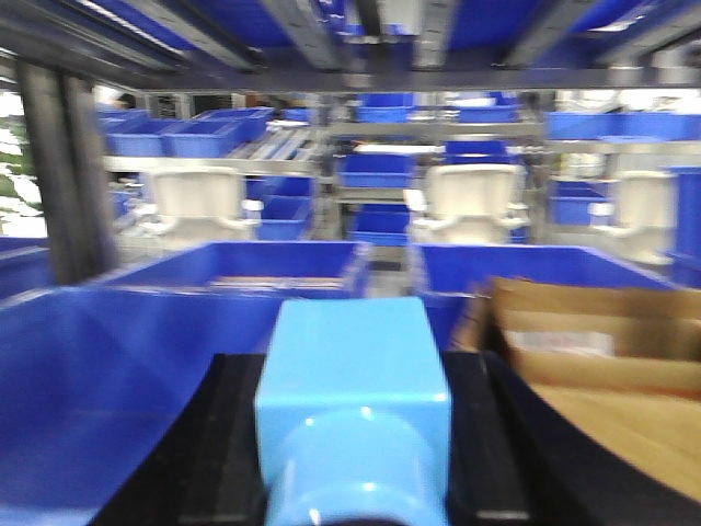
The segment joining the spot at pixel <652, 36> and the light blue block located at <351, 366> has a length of seven hundred eighty-three millimetres.
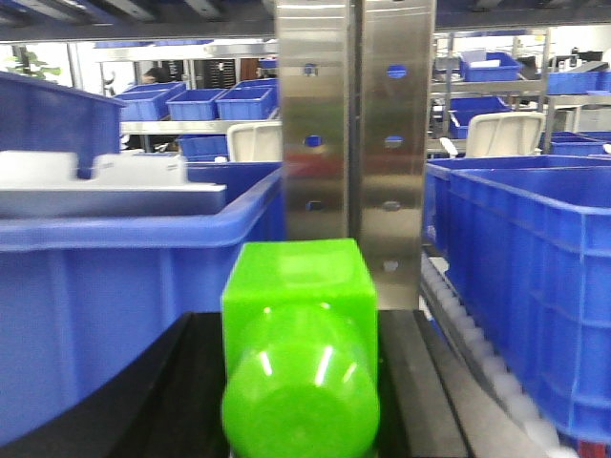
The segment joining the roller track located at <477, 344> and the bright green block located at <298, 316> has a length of four hundred fifty-four millimetres.
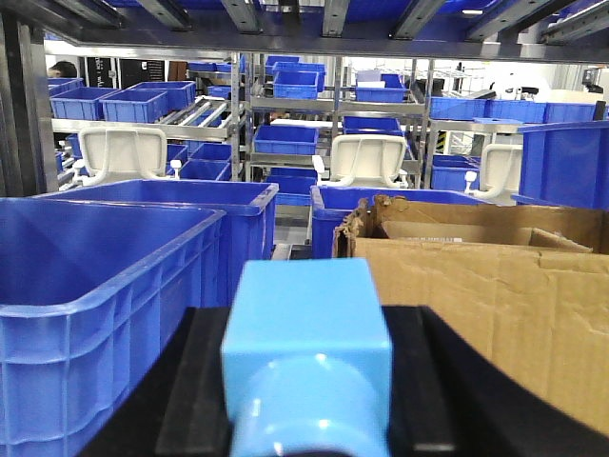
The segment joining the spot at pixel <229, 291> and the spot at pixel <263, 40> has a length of five hundred millimetres.
